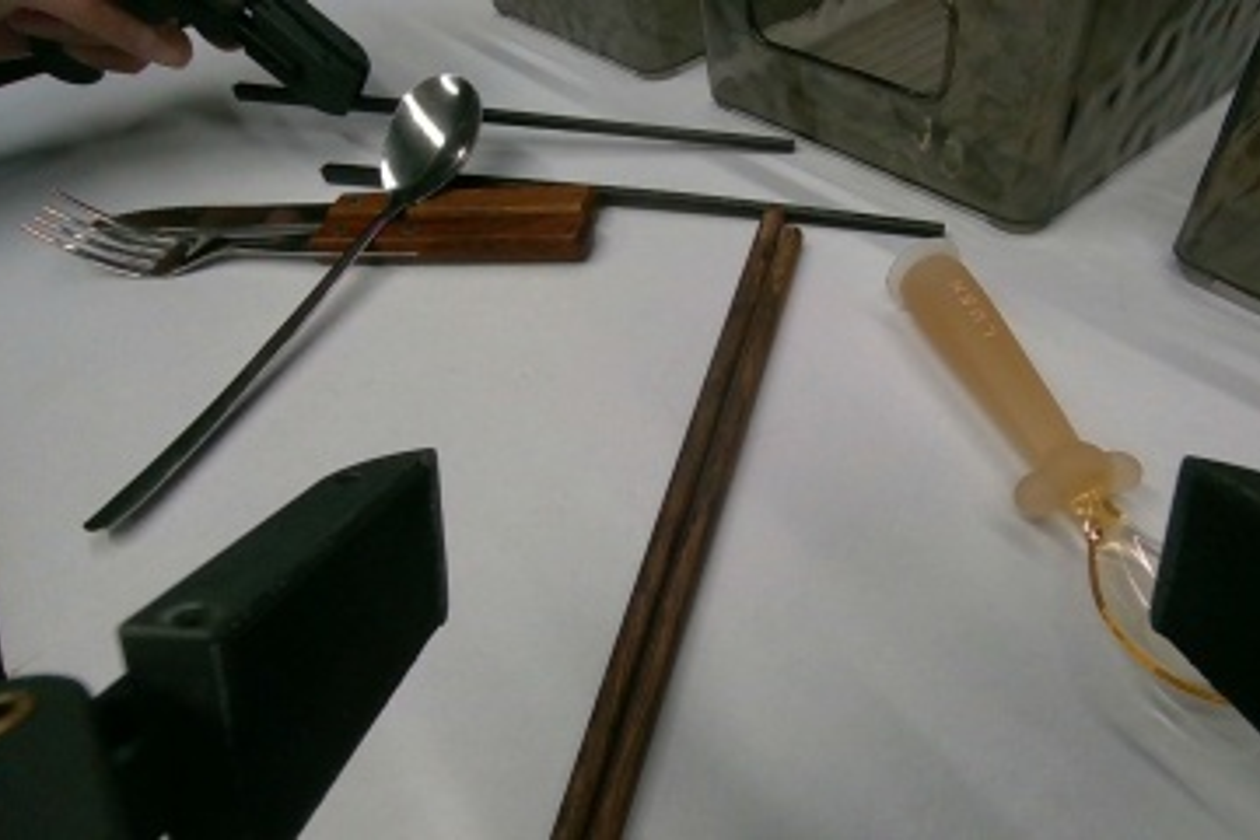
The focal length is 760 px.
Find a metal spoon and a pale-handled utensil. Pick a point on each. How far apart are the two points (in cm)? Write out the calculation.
Metal spoon: pixel (435, 124), depth ≈ 26.4 cm
Pale-handled utensil: pixel (1079, 477), depth ≈ 15.4 cm
Difference across the image ≈ 20.7 cm
Depth difference = 26.4 − 15.4 = 11.0 cm
Total distance = √(difference across the image² + depth difference²) = √(20.7² + 11.0²) = 23.4 cm
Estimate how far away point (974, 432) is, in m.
0.176
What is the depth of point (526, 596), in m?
0.161
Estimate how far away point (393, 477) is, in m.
0.077
